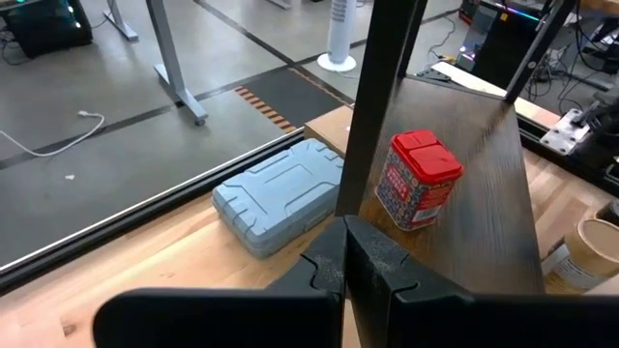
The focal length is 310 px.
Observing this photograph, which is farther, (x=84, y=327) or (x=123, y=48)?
(x=123, y=48)

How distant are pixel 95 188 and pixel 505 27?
2461 millimetres

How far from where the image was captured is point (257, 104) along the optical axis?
2.03 meters

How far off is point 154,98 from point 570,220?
2177mm

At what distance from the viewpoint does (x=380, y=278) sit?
0.213 ft

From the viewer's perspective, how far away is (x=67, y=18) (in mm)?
2291

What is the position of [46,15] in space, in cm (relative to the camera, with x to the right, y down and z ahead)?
(-188.3, -114.2, 220.7)

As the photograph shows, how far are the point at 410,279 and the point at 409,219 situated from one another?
0.26 meters

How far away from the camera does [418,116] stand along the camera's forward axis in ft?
1.55

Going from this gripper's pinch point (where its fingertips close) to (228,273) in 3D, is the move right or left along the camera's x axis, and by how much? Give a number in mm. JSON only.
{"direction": "left", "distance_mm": 117}

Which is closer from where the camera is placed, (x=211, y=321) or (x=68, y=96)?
(x=211, y=321)

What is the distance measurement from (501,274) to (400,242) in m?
0.10

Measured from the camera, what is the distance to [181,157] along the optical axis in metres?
1.67

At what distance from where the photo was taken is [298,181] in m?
0.45

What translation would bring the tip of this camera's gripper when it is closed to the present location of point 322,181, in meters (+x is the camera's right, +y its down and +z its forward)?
(0.006, -0.012, 0.344)

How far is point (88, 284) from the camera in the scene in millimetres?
378

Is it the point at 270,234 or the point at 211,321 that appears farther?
the point at 270,234

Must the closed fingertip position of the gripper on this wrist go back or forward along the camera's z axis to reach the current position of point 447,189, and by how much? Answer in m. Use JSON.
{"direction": "forward", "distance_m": 0.182}

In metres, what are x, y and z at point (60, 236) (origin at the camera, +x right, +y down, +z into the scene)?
(-1.057, 0.252, 1.303)

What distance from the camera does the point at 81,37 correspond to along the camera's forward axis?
2407mm

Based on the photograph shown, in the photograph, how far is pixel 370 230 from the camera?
0.09 m

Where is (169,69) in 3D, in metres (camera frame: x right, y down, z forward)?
(-0.842, -0.638, 1.849)

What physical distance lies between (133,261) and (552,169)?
71.5 cm

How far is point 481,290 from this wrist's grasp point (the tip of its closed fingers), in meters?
0.24

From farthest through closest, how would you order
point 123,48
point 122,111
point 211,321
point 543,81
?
point 123,48 > point 543,81 > point 122,111 > point 211,321

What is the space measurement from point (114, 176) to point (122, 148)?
0.693ft

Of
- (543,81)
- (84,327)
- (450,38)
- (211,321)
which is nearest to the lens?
(211,321)
